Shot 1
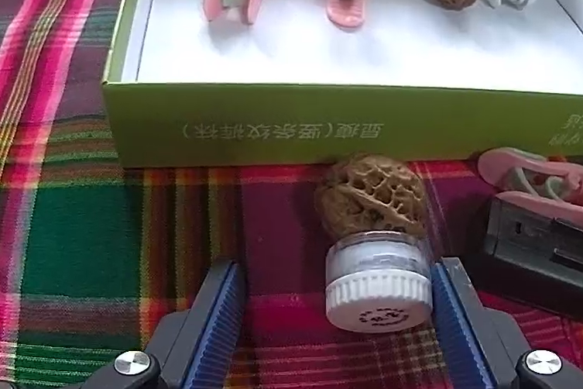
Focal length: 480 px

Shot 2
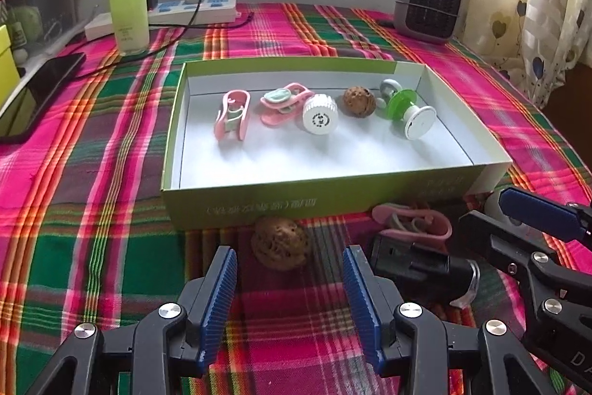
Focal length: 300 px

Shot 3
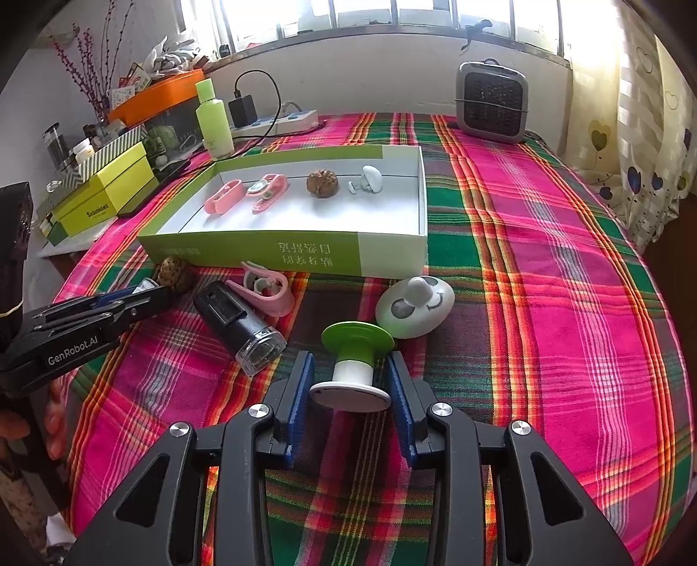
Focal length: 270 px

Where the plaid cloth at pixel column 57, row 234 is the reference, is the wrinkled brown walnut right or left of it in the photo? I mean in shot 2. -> right
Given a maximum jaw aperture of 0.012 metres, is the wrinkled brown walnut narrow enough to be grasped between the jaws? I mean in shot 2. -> Nope.
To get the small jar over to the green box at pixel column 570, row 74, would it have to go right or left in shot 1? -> right
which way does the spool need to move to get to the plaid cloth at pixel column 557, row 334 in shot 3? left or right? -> right
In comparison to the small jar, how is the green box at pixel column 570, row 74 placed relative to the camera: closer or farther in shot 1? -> farther
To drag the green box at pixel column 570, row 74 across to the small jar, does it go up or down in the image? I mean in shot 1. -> down
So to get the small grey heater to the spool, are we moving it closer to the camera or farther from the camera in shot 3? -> closer
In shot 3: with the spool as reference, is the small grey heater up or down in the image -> up
